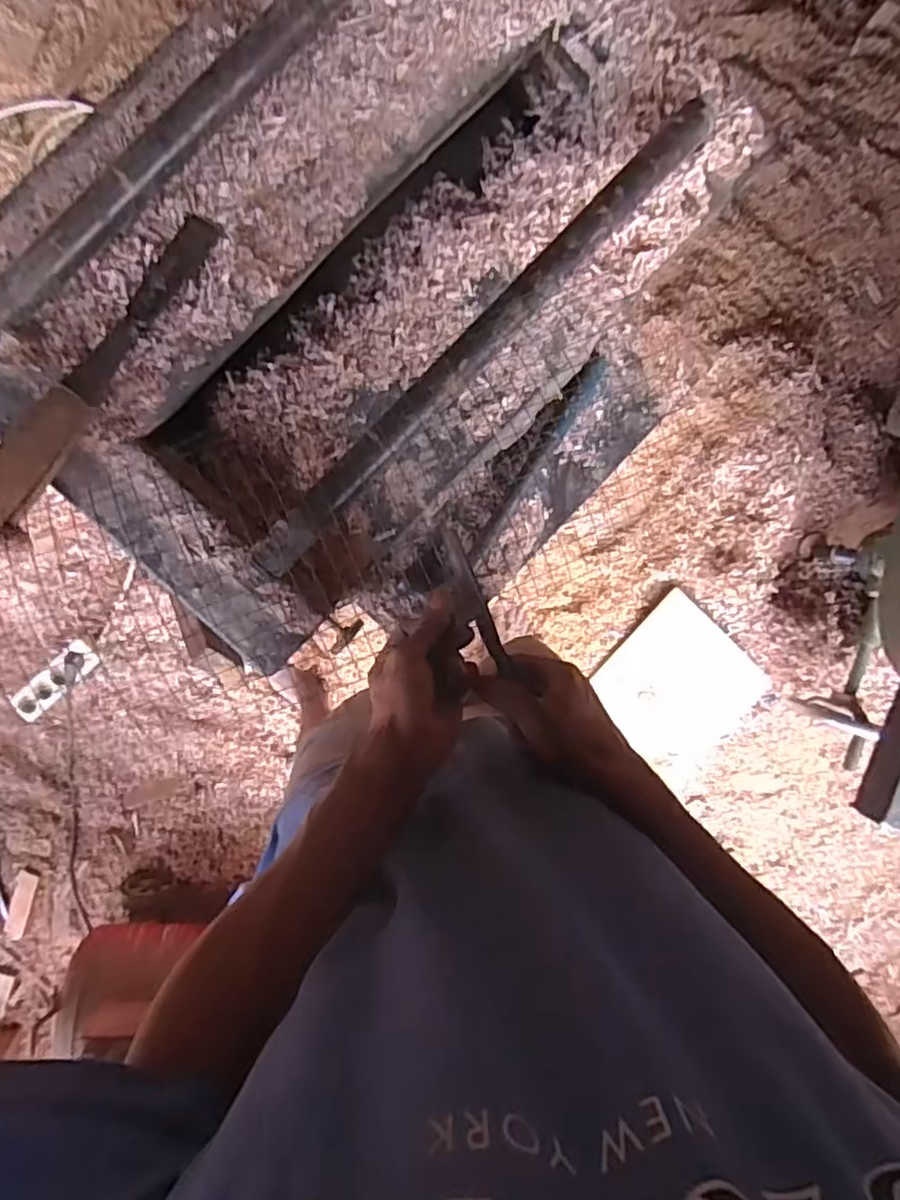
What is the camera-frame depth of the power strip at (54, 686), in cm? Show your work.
Opposite edges: (18, 715), (91, 648)
Physical size across the view ≈ 19.3 cm
Size in pixels = sqrt((91 - 18)^2 + (715 - 648)^2) = 99 px
Focal length ≈ 650 px
Distance = focal length * physical size / size in pixels = 650 * 19.3 / 99 = 126.7 cm
